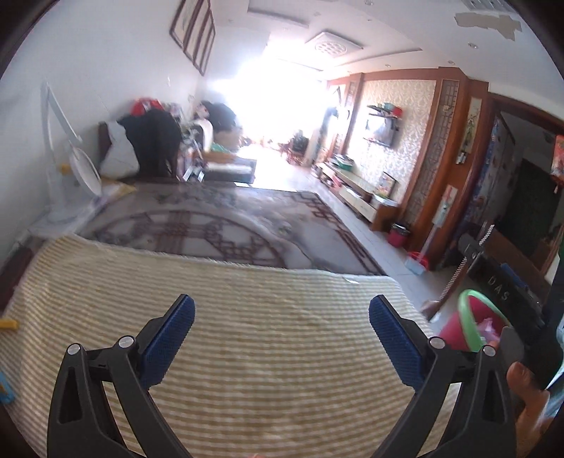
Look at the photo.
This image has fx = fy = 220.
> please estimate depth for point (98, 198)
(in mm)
446 mm
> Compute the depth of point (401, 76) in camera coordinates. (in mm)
2298 mm
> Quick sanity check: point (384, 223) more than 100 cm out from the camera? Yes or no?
Yes
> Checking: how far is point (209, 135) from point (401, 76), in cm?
299.4 cm
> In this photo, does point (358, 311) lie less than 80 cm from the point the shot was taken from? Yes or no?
Yes
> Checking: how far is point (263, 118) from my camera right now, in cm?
454.9 cm
